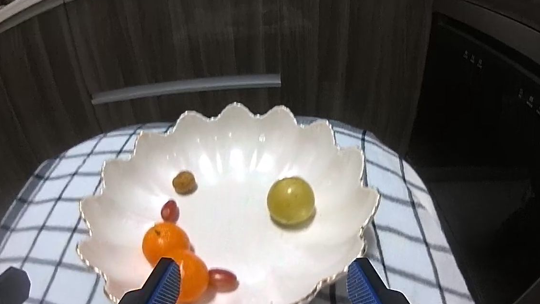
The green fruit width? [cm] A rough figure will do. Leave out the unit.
5
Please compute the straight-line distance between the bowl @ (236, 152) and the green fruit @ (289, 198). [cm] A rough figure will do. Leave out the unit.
12
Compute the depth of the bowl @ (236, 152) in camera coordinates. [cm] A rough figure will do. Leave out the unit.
37
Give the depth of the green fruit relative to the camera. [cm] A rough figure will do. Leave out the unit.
28
